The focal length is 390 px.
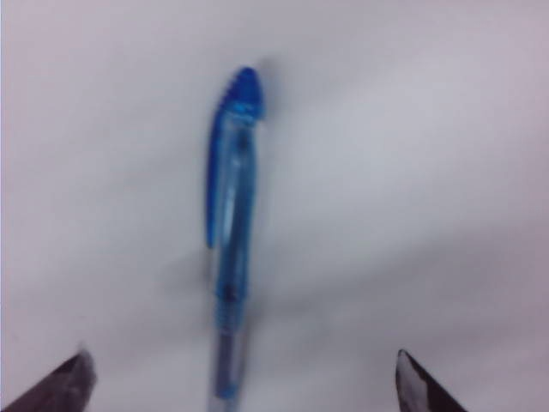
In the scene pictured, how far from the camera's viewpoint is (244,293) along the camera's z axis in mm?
133

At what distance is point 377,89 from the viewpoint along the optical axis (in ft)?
0.363

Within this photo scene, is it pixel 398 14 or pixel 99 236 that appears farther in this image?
pixel 99 236

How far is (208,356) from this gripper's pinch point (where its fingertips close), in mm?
56

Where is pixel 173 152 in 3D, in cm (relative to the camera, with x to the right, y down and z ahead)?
(-3.3, -1.6, 12.1)

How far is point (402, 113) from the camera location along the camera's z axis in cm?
11.2

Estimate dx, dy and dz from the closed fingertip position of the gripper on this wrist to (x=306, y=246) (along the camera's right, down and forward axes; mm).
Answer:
(18, -23, 32)

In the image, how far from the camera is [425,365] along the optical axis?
14.0 cm

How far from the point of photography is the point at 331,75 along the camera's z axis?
0.361 feet

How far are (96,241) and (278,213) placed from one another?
0.063 meters

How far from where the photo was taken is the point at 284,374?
0.146 m

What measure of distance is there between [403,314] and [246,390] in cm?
6.6

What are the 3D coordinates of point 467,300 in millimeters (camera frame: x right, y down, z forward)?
(62, 32, 130)

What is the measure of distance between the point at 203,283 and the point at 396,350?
0.072 m

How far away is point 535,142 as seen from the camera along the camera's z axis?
112mm

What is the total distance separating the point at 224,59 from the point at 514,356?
0.451 ft

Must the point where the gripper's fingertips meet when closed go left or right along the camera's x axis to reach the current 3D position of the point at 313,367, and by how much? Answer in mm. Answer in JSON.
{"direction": "right", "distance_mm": 21}

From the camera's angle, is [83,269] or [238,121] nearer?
[238,121]

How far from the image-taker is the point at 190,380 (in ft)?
0.491

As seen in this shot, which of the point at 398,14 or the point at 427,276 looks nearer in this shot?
the point at 398,14

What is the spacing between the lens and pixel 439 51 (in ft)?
0.348

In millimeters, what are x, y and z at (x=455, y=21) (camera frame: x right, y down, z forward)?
(47, -48, 103)

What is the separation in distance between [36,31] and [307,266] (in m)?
0.108

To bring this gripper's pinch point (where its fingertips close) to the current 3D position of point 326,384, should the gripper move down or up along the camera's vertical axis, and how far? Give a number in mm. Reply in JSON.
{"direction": "down", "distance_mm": 29}

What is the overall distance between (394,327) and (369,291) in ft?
0.054
